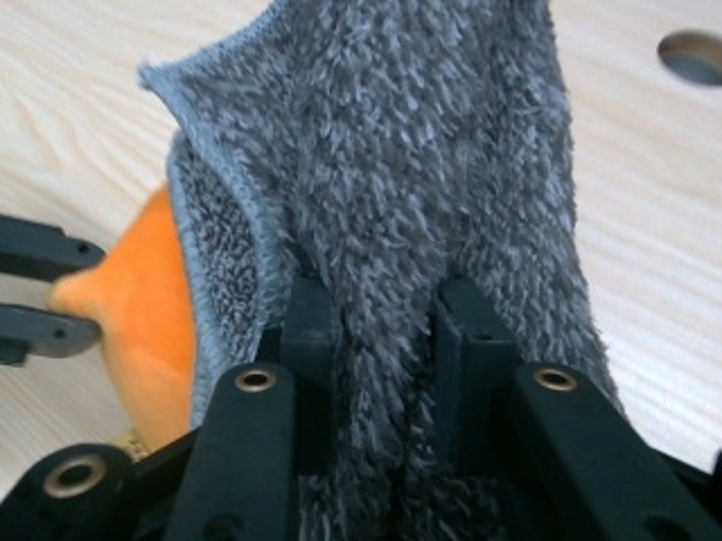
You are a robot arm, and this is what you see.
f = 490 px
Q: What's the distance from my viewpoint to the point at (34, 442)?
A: Maybe 19.0 cm.
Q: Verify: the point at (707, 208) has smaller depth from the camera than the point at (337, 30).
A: no
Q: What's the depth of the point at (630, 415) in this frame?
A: It's 20.1 cm away.
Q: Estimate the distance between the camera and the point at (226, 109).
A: About 9.6 cm.
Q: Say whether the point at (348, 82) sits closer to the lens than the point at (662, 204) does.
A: yes
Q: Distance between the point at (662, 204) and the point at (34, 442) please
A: I get 30.5 cm.
